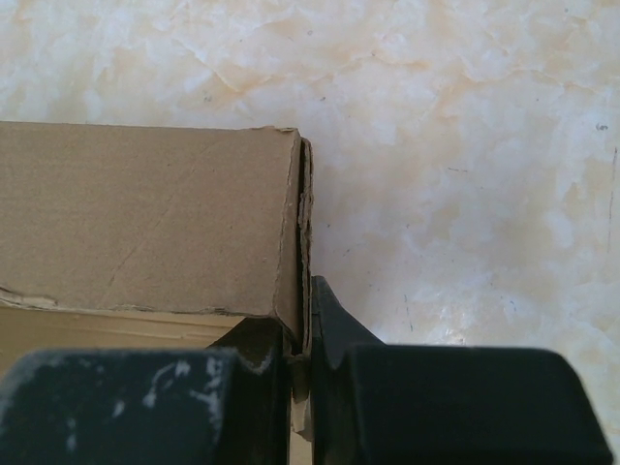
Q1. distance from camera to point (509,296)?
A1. About 24.0 centimetres.

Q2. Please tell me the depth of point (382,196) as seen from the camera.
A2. Roughly 25.7 centimetres.

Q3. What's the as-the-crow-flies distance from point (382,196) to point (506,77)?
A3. About 11.4 centimetres, straight-line.

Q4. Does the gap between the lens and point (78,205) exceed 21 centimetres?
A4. no

